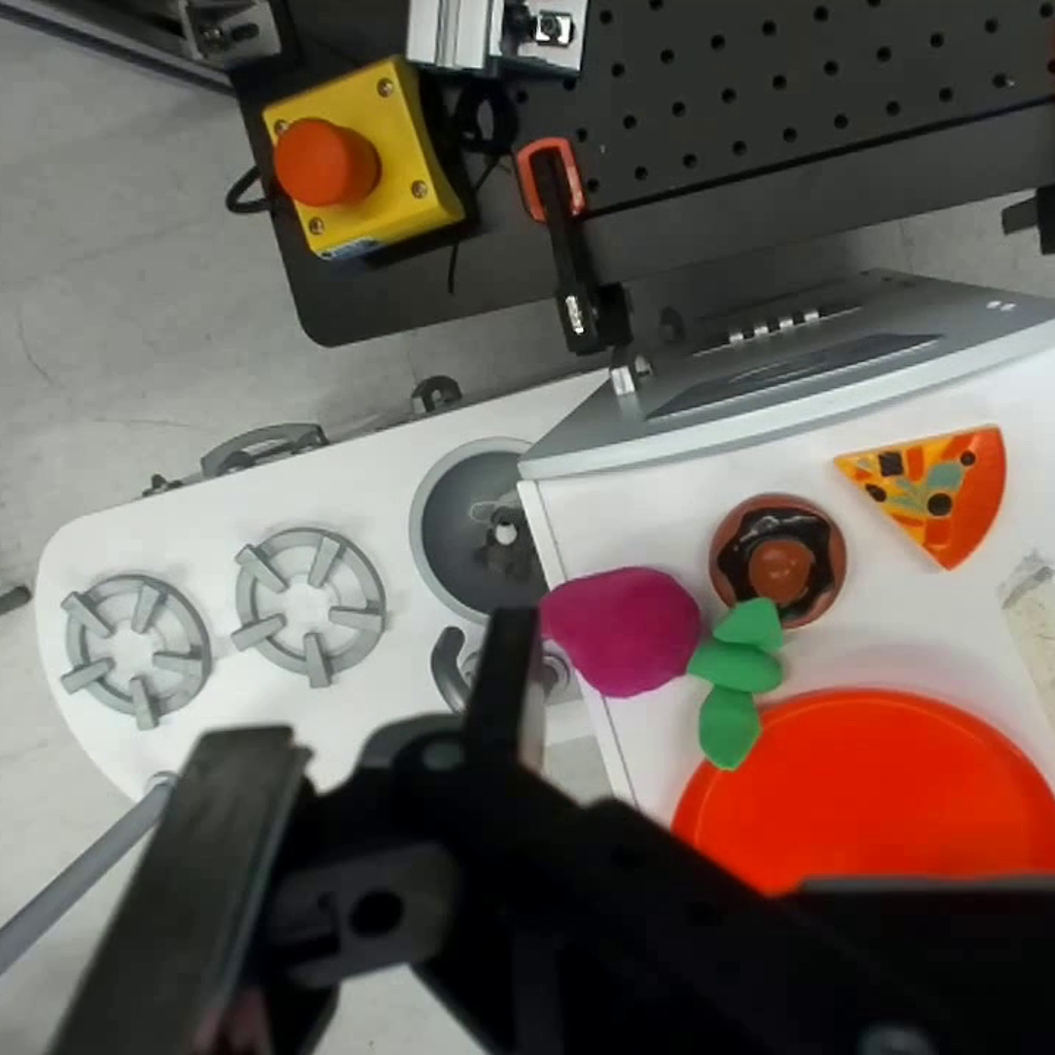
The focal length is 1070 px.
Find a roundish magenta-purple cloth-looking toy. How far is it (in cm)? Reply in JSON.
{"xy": [623, 620], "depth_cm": 45.6}
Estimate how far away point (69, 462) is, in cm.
141.6
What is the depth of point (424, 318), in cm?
59.1
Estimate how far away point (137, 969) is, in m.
0.08
